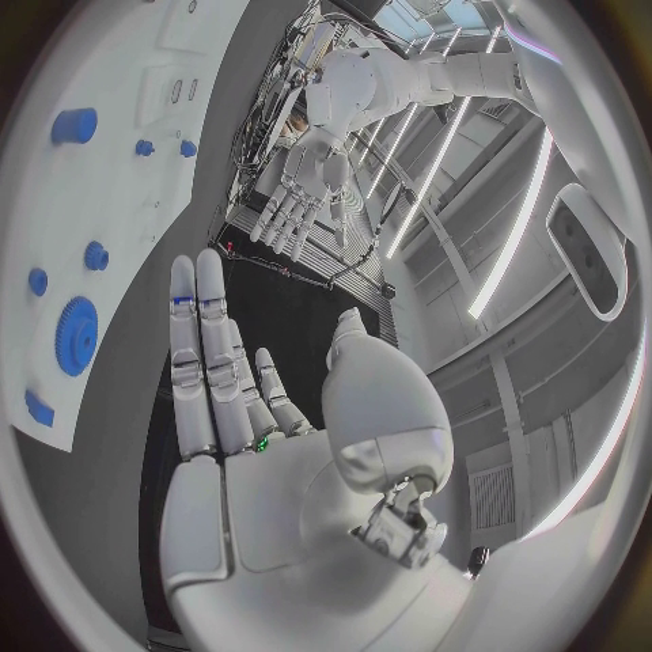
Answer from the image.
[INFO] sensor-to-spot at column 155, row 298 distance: 28 centimeters
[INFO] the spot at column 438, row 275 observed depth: 277 centimeters
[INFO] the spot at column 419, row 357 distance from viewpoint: 236 centimeters
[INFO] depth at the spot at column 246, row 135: 45 centimeters
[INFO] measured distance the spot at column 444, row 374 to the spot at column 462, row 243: 168 centimeters
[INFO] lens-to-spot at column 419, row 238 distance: 315 centimeters
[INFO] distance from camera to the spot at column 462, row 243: 225 centimeters
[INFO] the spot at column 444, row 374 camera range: 198 centimeters
